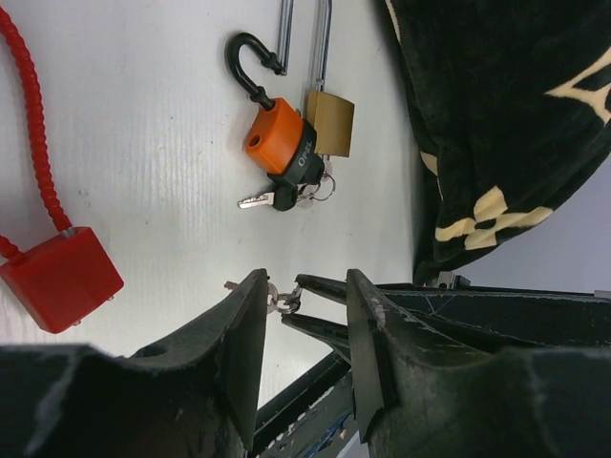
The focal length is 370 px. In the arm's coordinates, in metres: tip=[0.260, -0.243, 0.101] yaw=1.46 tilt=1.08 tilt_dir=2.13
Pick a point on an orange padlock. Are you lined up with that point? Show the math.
Orange padlock: at (281, 140)
Going straight down, the gripper lands at: (163, 236)
Gap right in the image ≈ 0.074 m
Gap up in the image ≈ 0.047 m
Image right, in the arm's axes = (cos(yaw), sin(yaw)) = (cos(1.46), sin(1.46)) = (0.111, 0.994)
Image up, in the arm's axes = (-sin(yaw), cos(yaw)) = (-0.994, 0.111)
Move = gap right * image right + gap up * image up = 0.074 * (0.111, 0.994) + 0.047 * (-0.994, 0.111) = (-0.039, 0.079) m
New position = tip + move = (0.260, -0.243) + (-0.039, 0.079) = (0.221, -0.164) m
Length of the move = sqrt((-0.039)^2 + 0.079^2) = 0.088 m
Lined up (within 0.02 m)? 0.088 >= 0.02, so no
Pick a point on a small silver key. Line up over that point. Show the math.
Small silver key: at (265, 199)
Going straight down, the gripper lands at: (163, 236)
Gap right in the image ≈ 0.079 m
Gap up in the image ≈ 0.006 m
Image right, in the arm's axes = (cos(yaw), sin(yaw)) = (cos(1.46), sin(1.46)) = (0.111, 0.994)
Image up, in the arm's axes = (-sin(yaw), cos(yaw)) = (-0.994, 0.111)
Move = gap right * image right + gap up * image up = 0.079 * (0.111, 0.994) + 0.006 * (-0.994, 0.111) = (0.003, 0.079) m
New position = tip + move = (0.260, -0.243) + (0.003, 0.079) = (0.263, -0.164) m
Length of the move = sqrt(0.003^2 + 0.079^2) = 0.079 m
Lined up before the move (within 0.02 m)? 0.079 >= 0.02, so no
